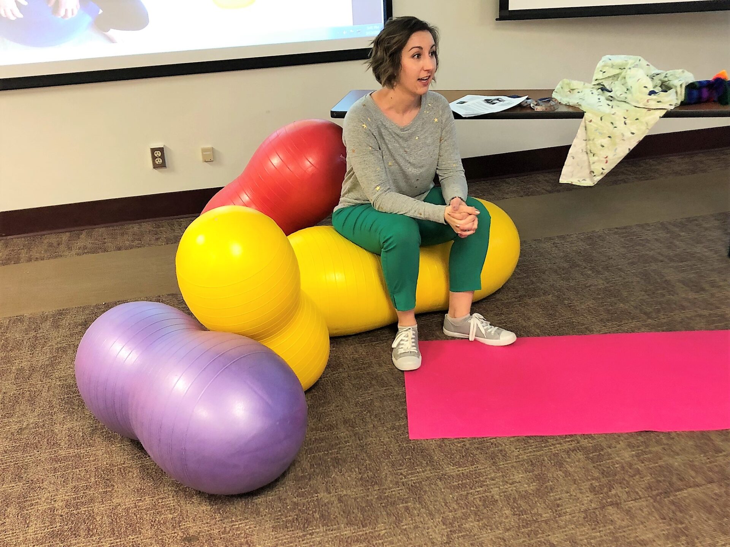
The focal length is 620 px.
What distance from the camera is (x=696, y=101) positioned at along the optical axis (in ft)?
7.46

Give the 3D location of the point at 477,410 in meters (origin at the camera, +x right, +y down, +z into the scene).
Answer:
(0.31, 0.38, 1.71)

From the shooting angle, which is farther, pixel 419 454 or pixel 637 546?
pixel 419 454

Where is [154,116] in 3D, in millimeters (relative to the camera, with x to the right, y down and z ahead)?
(-995, -744, 2934)

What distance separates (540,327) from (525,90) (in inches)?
45.2

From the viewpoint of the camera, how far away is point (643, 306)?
7.09 ft

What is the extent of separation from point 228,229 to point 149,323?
1.02ft

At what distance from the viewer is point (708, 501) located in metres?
1.39

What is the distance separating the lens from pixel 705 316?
82.0 inches

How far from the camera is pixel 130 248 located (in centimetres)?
284

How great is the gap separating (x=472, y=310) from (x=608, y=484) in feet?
2.76

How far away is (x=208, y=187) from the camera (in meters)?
3.13

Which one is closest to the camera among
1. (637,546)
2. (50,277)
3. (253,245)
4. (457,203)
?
(637,546)

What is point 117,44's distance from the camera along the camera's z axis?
2799mm

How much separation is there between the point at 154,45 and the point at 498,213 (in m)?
1.78

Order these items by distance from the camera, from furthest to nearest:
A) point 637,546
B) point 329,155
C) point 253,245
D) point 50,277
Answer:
point 50,277
point 329,155
point 253,245
point 637,546

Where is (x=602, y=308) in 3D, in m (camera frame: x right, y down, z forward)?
(0.83, 0.12, 2.16)

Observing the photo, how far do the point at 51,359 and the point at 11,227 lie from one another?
1255 millimetres

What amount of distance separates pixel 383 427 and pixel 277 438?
399mm

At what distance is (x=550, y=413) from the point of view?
1.68 m

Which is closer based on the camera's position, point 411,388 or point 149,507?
point 149,507

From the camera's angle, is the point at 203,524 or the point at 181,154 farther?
the point at 181,154

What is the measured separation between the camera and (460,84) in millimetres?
3232
